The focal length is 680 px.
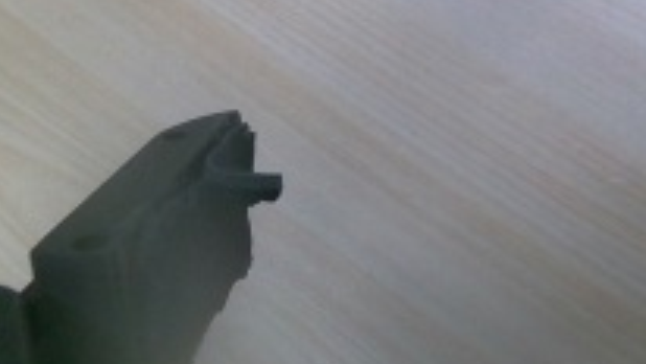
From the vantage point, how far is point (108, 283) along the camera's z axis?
6.9 cm

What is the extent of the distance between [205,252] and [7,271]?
141 millimetres

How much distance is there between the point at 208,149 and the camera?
0.088 meters

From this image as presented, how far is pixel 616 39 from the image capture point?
0.145m

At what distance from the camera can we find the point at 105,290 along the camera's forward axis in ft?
0.227

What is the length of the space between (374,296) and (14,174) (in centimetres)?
10.8

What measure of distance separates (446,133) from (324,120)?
3.1 centimetres

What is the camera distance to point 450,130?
16.0 centimetres

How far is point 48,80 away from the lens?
7.91 inches

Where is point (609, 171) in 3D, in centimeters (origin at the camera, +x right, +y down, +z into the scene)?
(6.5, -0.2, 14.7)

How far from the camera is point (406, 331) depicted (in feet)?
0.547

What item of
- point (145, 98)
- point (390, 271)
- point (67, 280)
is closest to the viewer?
point (67, 280)

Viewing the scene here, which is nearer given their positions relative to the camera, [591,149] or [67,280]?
[67,280]

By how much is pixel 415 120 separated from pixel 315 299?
5.1 centimetres

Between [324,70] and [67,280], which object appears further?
[324,70]

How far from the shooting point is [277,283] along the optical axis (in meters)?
0.178

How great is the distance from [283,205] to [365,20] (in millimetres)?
51

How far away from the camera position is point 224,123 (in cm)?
9.3

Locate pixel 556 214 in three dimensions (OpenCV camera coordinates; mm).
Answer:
(54, 8, 152)

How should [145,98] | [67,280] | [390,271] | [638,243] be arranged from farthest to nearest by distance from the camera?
1. [145,98]
2. [390,271]
3. [638,243]
4. [67,280]

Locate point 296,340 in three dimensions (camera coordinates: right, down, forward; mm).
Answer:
(-6, 39, 177)

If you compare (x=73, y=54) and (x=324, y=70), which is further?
(x=73, y=54)
